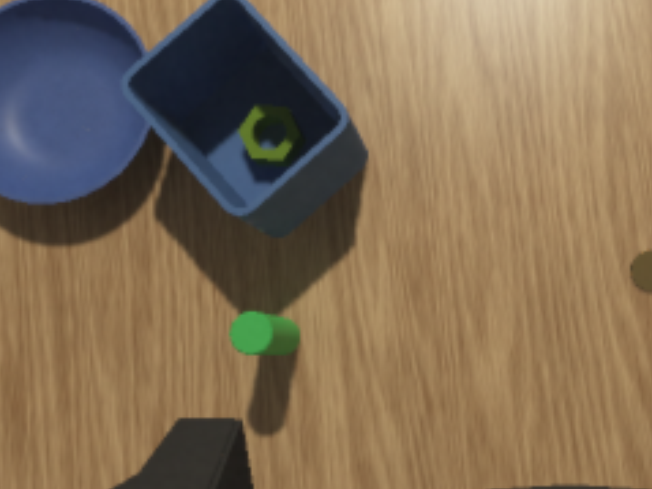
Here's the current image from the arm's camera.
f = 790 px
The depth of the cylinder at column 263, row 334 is 41.6 centimetres.
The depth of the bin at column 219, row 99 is 50.8 centimetres.
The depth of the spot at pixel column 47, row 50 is 52.7 centimetres.
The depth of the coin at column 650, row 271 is 44.6 centimetres.
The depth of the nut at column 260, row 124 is 49.1 centimetres.
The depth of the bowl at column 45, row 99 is 52.7 centimetres.
